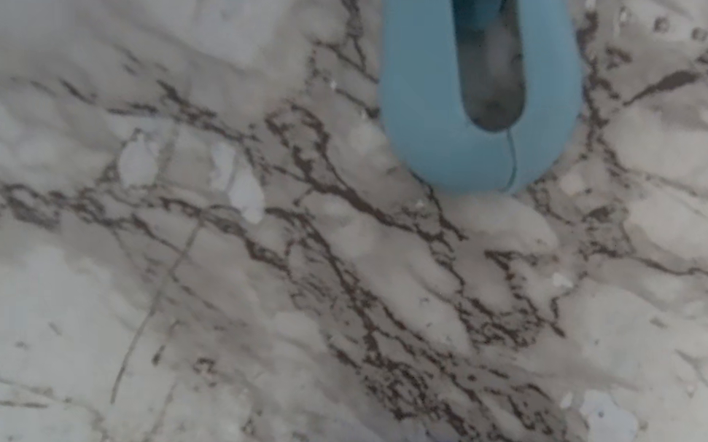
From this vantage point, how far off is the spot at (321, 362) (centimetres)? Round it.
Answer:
10 centimetres.
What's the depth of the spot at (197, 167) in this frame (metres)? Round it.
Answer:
0.10 metres.
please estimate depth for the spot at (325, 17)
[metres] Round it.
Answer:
0.09 metres.
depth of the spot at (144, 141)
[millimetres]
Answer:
97 millimetres.
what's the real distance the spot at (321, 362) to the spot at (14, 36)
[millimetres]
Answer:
76 millimetres.
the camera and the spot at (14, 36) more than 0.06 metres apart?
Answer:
Yes.
